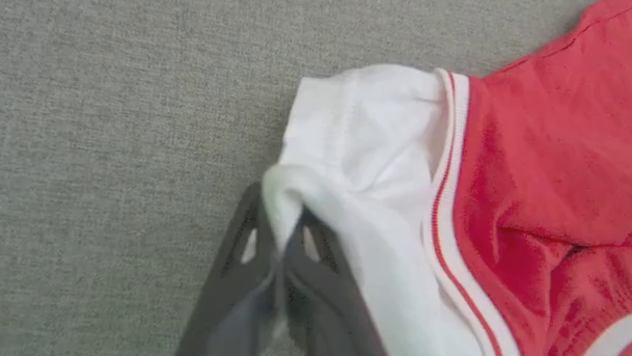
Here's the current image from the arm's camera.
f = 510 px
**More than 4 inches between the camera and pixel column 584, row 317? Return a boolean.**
true

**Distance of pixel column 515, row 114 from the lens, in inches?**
8 inches

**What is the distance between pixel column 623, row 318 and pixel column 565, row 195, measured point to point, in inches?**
2 inches

